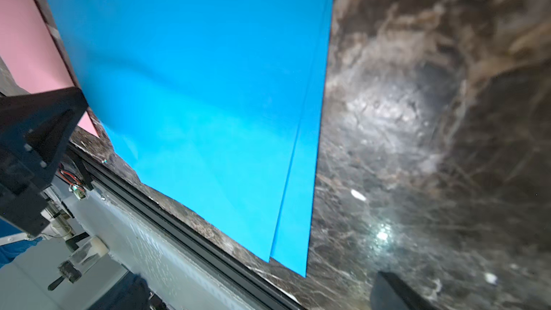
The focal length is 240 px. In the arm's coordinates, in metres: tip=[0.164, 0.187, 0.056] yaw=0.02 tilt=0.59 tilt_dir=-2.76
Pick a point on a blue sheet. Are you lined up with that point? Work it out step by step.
Blue sheet: at (191, 17)
Where the gripper would land: (311, 198)
Gap right in the image ≈ -0.068 m
Gap up in the image ≈ 0.073 m
Image right, in the arm's axes = (cos(yaw), sin(yaw)) = (cos(0.02), sin(0.02)) = (1.000, 0.020)
Image up, in the arm's axes = (-sin(yaw), cos(yaw)) = (-0.020, 1.000)
Move = gap right × image right + gap up × image up = -0.068 × (1.000, 0.020) + 0.073 × (-0.020, 1.000) = (-0.069, 0.072) m
Target = tip + move = (0.164, 0.187) + (-0.069, 0.072) = (0.095, 0.259) m
Length of the move = √((-0.069)² + 0.072²) = 0.100 m
Lined up (within 0.02 m)? 0.100 ≥ 0.02, so no
